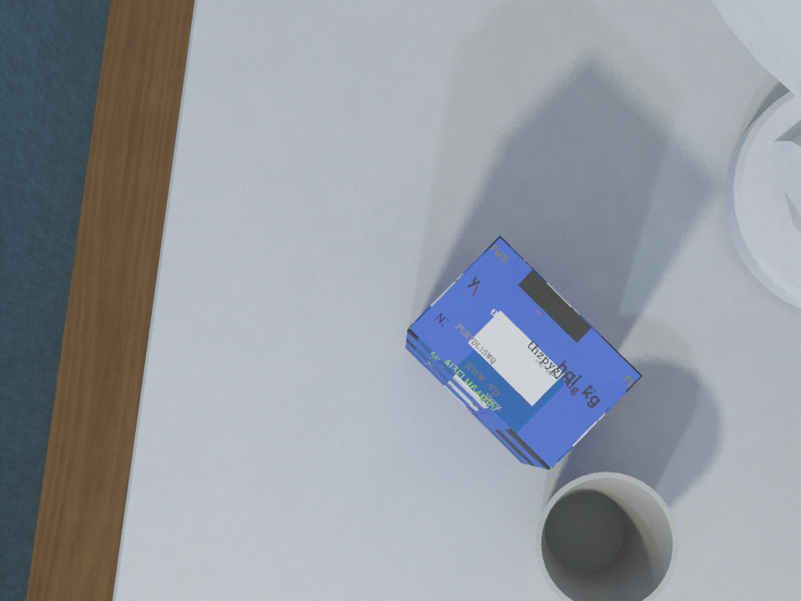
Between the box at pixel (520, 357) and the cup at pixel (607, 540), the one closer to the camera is the box.
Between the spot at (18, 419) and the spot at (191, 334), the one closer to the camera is the spot at (191, 334).
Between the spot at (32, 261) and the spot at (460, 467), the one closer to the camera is the spot at (460, 467).
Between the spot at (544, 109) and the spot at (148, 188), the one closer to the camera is the spot at (544, 109).
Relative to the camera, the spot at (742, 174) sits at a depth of 96.8 cm.
